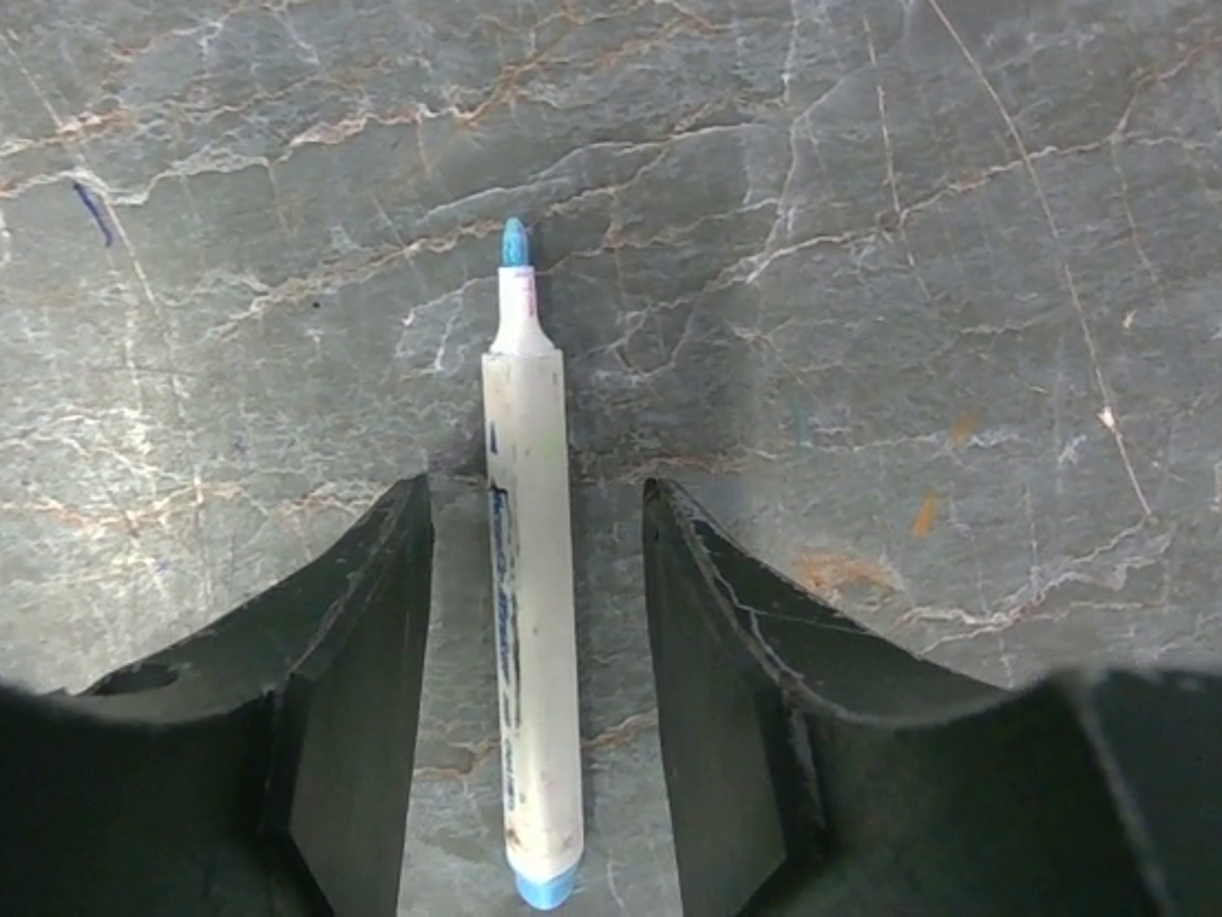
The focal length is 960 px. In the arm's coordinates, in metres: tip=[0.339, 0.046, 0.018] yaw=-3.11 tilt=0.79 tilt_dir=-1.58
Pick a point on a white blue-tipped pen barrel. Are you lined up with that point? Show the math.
White blue-tipped pen barrel: at (527, 586)
Spot straight below the gripper: (537, 497)
Offset right in the picture ~ -0.001 m
Offset up in the picture ~ -0.014 m
Picture right, in the arm's axes = (cos(yaw), sin(yaw)) = (cos(-3.11), sin(-3.11)) = (-1.000, -0.032)
Picture up, in the arm's axes = (-sin(yaw), cos(yaw)) = (0.032, -1.000)
Move = offset right * picture right + offset up * picture up = -0.001 * (-1.000, -0.032) + (-0.014) * (0.032, -1.000) = (0.001, 0.014) m
Goal = tip + move = (0.339, 0.046) + (0.001, 0.014) = (0.340, 0.060) m
Length of the move = sqrt(0.001**2 + 0.014**2) = 0.014 m
Lined up (within 0.02 m)? 0.014 < 0.02, so yes
